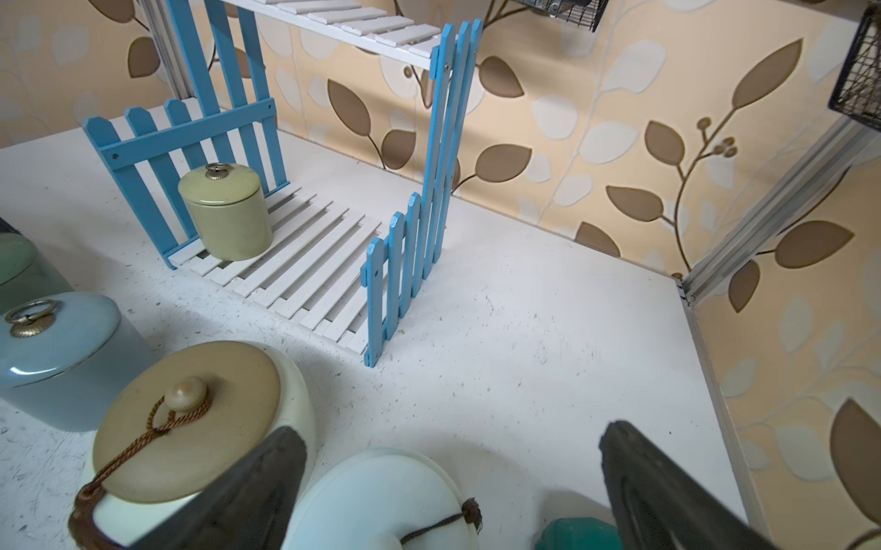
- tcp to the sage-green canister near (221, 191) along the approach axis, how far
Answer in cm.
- About 28.0 cm.
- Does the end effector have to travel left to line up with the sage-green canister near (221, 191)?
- yes
